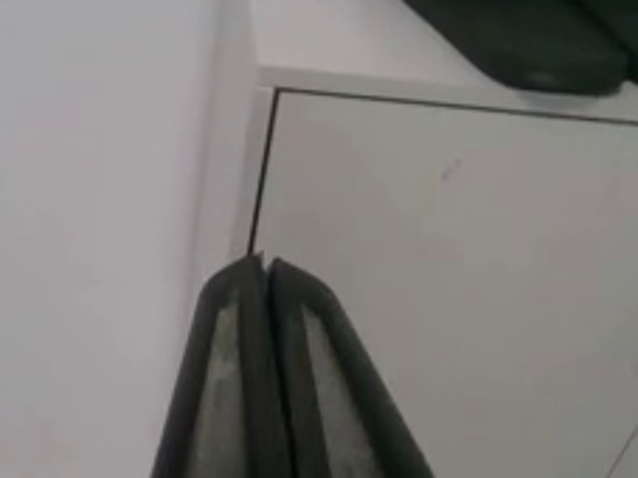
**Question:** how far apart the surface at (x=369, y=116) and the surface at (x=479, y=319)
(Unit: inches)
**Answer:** Approx. 3.9 in

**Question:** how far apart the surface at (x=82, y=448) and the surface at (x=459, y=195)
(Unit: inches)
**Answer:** Approx. 16.8 in

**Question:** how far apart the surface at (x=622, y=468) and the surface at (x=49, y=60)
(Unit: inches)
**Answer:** Approx. 13.5 in

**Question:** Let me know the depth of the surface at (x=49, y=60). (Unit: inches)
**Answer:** Approx. 18.9 in

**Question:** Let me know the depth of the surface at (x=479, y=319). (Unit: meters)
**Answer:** Approx. 0.351 m

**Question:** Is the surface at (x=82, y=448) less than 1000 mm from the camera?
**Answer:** Yes

